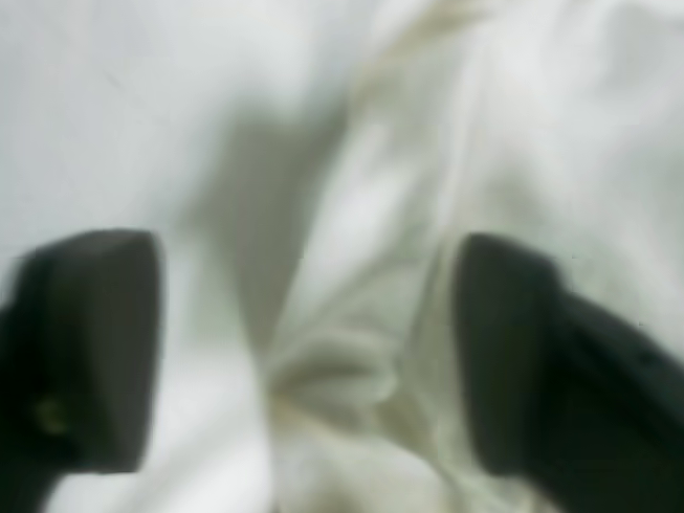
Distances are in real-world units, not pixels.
The distance of the spot at pixel (x=188, y=188) from the spot at pixel (x=198, y=73) is about 3 cm.
Along the camera's viewing axis, the spot at pixel (x=198, y=73) is 17 cm out.
The spot at pixel (x=115, y=195) lies at roughly 17 cm from the camera.
The estimated depth of the spot at pixel (x=80, y=105) from the camera is 17 cm.
Measured from the camera, the spot at pixel (x=210, y=98) is 17 cm away.
Along the camera's viewing axis, the spot at pixel (x=189, y=159) is 17 cm out.
The scene depth at the spot at pixel (x=34, y=60) is 17 cm.
